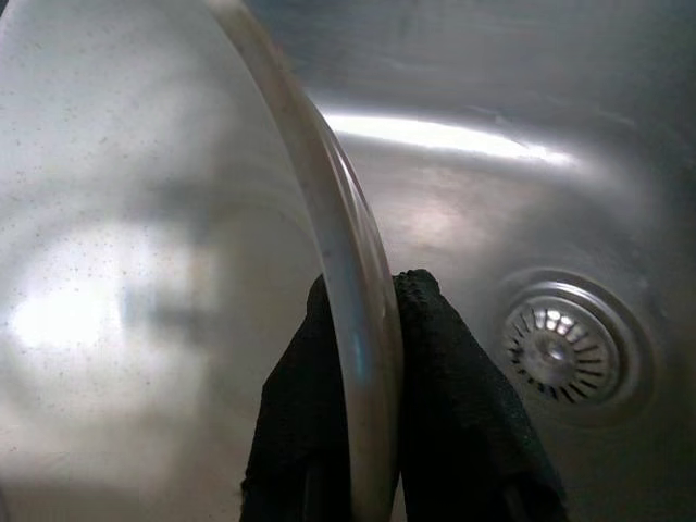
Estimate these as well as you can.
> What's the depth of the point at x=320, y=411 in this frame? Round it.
6 centimeters.
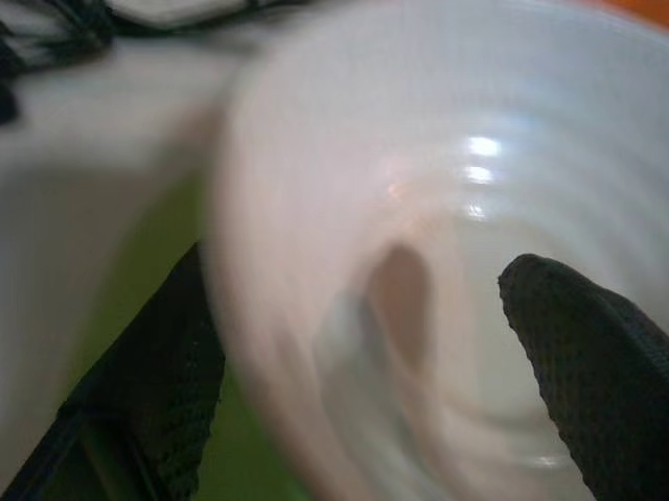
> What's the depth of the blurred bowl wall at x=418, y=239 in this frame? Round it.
13 centimeters.
